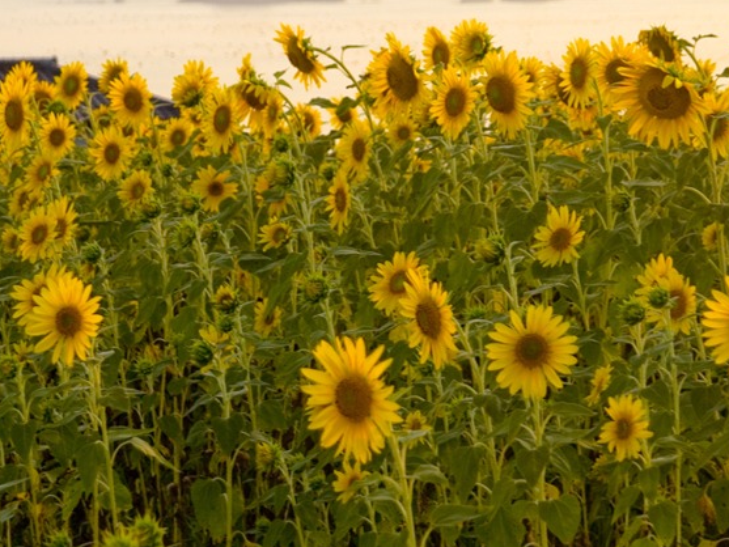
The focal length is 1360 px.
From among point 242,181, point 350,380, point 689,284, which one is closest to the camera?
point 350,380

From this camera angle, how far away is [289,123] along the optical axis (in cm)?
460

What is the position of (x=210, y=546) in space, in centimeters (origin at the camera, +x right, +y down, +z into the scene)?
(-49, 87, 429)

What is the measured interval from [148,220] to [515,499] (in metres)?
1.65

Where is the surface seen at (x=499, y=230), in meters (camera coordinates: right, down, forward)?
(0.37, -0.12, 3.79)

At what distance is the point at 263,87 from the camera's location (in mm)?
4955

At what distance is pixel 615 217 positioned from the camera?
14.1ft

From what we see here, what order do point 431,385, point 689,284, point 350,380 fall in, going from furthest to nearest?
1. point 689,284
2. point 431,385
3. point 350,380

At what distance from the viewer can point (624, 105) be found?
4248 mm

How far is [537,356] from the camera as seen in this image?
10.2 feet

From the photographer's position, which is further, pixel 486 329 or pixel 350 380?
pixel 486 329

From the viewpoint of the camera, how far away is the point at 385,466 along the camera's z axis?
124 inches

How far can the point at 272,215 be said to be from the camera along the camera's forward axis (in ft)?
16.2

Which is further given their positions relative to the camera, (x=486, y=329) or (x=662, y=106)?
(x=662, y=106)

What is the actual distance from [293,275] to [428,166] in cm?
128

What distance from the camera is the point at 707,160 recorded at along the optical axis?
4070 millimetres

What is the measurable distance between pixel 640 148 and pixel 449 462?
2142 millimetres

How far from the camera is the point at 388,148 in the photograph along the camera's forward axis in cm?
499

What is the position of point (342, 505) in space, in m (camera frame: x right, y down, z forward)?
(-0.05, 0.56, 3.25)

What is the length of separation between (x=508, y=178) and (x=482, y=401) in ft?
7.53

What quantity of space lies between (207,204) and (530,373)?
2144 millimetres

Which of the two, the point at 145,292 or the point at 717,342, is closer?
the point at 717,342

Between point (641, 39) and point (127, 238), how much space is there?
1.86 meters
